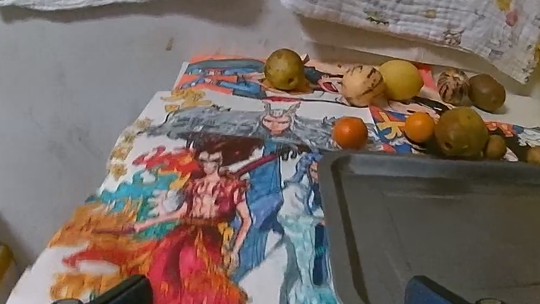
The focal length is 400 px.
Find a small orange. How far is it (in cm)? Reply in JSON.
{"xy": [350, 132], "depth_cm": 37.2}
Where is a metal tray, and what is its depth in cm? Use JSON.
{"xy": [522, 235], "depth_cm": 28.0}
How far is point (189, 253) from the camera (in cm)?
24.9
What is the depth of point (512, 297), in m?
0.220
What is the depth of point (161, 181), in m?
0.305
